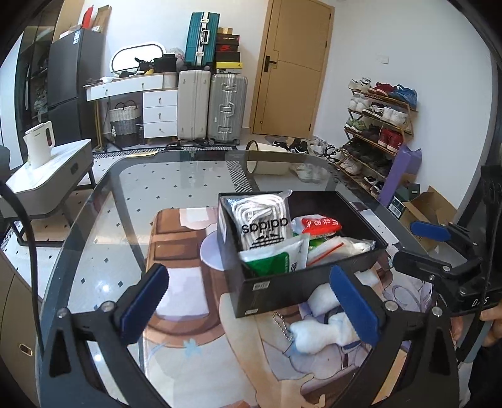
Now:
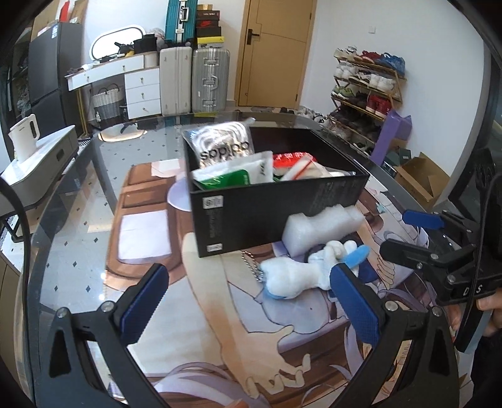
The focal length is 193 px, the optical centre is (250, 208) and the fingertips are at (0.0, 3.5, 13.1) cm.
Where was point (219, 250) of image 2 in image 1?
[255, 313]
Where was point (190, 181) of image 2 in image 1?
[238, 260]
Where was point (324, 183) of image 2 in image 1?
[350, 260]
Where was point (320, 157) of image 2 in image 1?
[345, 224]
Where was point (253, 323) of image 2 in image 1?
[282, 372]
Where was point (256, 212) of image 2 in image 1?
[292, 288]
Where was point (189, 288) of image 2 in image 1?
[228, 345]
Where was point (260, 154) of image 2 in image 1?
[299, 236]
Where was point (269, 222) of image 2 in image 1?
[300, 291]
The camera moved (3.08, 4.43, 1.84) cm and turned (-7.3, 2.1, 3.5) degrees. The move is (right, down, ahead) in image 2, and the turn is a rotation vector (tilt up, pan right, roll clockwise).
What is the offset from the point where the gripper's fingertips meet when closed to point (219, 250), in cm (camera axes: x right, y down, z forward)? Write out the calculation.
Match in image 1: (255, 313)
Lens distortion: noticeable, but triangulation still works here
With the camera's turn undone = (255, 313) rotated by (7.3, -2.1, -3.5) degrees = (253, 283)
Parallax in x = 253 − 219 = 34 px
Pixels from centre = 253 − 250 = 3 px
Depth = (focal length × move right − pixels from centre × move ahead) ÷ parallax = (193 × 3.08 − 3 × 1.84) ÷ 34 = (594.44 − 5.52) ÷ 34 = 588.92 ÷ 34 = 17.3 cm
Right of the camera = (x − centre x) × depth ÷ focal length = (219 − 250) × 17.3 ÷ 193 = -2.8 cm
Down from the camera = (y − centre y) × depth ÷ focal length = (250 − 208) × 17.3 ÷ 193 = 3.8 cm
From the fingertips = (right, down, depth) − fingertips = (-2.8, 3.8, 17.3) − (0.0, 3.5, 13.1) = (-2.8, 0.3, 4.2) cm
Between the fingers? no
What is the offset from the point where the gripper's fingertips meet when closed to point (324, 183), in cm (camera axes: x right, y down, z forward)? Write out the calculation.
Match in image 1: (350, 260)
Lens distortion: too large to triangulate
Estimated depth ≈ 15.4 cm
Right of the camera ≈ 6.3 cm
Down from the camera ≈ -2.1 cm
From the fingertips = (right, down, depth) − fingertips = (6.3, -2.1, 15.4) − (0.0, 3.5, 13.1) = (6.3, -5.6, 2.3) cm
Between the fingers? no
